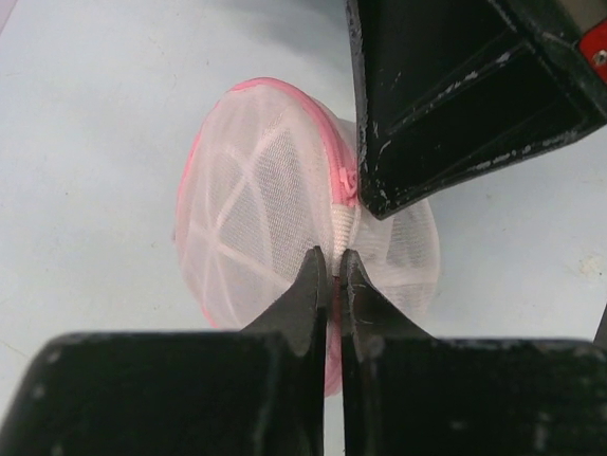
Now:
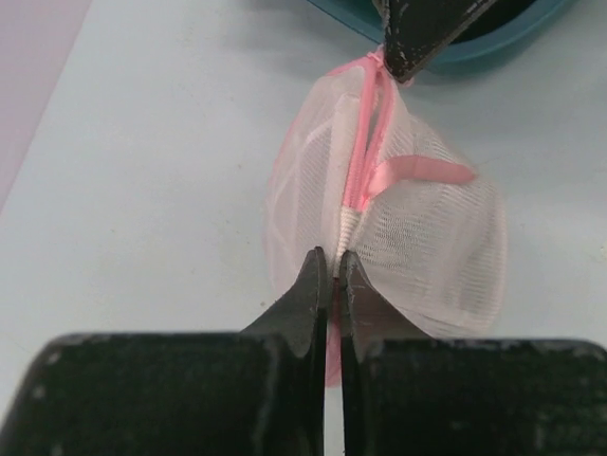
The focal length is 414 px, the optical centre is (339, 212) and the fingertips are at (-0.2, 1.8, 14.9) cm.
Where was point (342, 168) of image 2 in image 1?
[315, 171]
